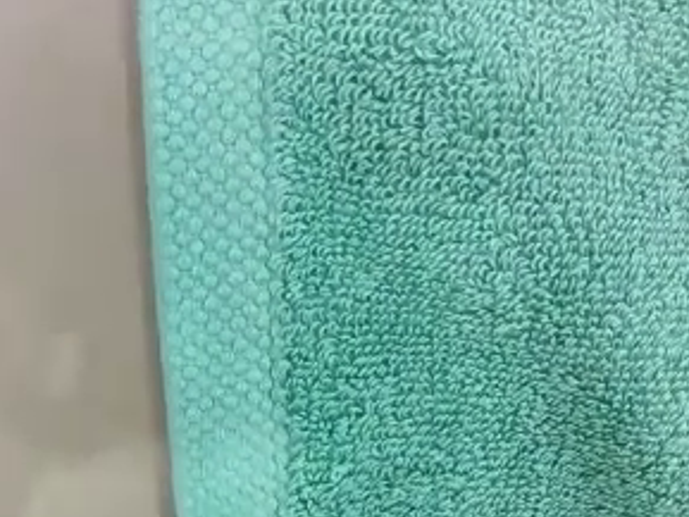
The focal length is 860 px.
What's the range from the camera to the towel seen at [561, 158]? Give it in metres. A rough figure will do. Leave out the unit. 0.12
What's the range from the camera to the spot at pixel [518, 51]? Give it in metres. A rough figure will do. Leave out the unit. 0.12
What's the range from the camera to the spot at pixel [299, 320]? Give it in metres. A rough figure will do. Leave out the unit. 0.12
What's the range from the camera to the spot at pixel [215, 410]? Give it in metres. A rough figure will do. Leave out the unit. 0.13
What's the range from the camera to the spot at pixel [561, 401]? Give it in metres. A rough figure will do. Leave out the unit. 0.13
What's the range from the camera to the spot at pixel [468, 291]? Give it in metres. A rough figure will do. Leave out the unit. 0.13
